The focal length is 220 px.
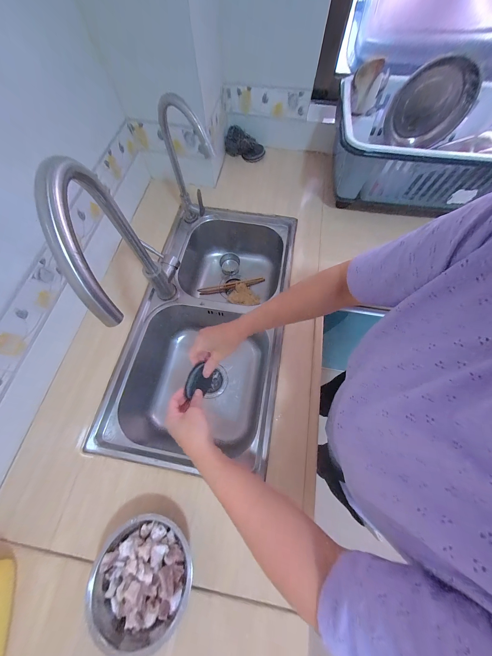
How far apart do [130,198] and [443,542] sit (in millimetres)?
1088

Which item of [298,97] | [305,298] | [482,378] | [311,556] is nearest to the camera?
[482,378]

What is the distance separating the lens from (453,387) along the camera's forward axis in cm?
18.7

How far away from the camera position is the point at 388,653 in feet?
0.525

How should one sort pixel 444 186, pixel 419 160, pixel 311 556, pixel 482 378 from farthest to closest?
pixel 444 186, pixel 419 160, pixel 311 556, pixel 482 378

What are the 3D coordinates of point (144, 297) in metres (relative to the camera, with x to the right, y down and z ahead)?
(-0.274, -0.083, 0.584)

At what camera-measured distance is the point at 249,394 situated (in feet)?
2.145

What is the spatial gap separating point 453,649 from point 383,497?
0.281 ft

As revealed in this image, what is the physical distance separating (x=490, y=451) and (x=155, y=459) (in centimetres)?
48.5

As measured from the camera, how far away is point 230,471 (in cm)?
31.7

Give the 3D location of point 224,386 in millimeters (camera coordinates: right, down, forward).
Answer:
(-65, 177, 657)

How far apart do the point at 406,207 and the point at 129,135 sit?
810mm

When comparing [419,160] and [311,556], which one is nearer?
[311,556]

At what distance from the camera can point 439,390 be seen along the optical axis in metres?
0.198

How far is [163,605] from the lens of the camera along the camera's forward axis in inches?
12.29

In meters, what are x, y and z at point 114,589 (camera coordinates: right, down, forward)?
(-0.201, 0.398, 0.328)

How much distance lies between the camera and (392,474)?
21.7 cm

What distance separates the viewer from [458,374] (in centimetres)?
18.7

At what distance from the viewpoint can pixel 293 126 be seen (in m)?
0.694

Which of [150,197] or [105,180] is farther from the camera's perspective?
[150,197]

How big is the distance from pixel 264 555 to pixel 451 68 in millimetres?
1029

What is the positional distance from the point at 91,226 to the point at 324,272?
55.4 centimetres

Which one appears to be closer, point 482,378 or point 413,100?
point 482,378
